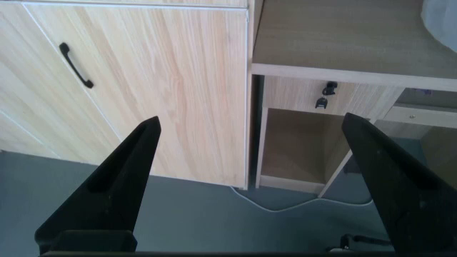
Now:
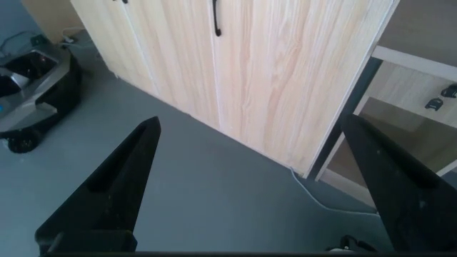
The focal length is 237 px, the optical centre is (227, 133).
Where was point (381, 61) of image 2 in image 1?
[263, 76]
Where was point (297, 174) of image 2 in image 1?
[237, 188]
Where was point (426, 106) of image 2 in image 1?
[316, 106]
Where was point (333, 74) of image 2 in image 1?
[225, 97]
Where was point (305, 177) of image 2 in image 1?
[245, 189]
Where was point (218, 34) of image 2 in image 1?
[90, 85]
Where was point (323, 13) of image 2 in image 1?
[187, 43]
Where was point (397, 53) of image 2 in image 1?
[272, 67]
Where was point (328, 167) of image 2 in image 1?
[262, 174]
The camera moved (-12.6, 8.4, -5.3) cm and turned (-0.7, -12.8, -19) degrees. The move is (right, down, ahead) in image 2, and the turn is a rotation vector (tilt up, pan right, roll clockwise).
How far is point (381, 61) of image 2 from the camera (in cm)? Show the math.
Same point in image 1: (263, 76)
Lens distortion: small
With the camera's turn undone = (263, 76) rotated by (0.7, 12.8, 19) degrees = (338, 94)
Disparity in x = 338 − 381 = -43 px
Pixels from centre = 338 − 227 = 111 px
Depth = (focal length × move right − pixels from centre × move ahead) ÷ disparity = (237 × (-12.6) − 111 × (-5.3)) ÷ (-43) = (-2986.2 − (-588.3)) ÷ (-43) = -2397.9 ÷ (-43) = 55.8 cm
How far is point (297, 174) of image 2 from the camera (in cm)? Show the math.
Same point in image 1: (237, 188)
Lens distortion: small
With the camera's turn undone = (237, 188) rotated by (0.7, 12.8, 19) degrees = (272, 196)
Disparity in x = 272 − 297 = -25 px
Pixels from centre = 272 − 227 = 45 px
Depth = (focal length × move right − pixels from centre × move ahead) ÷ disparity = (237 × (-12.6) − 45 × (-5.3)) ÷ (-25) = (-2986.2 − (-238.5)) ÷ (-25) = -2747.7 ÷ (-25) = 109.9 cm
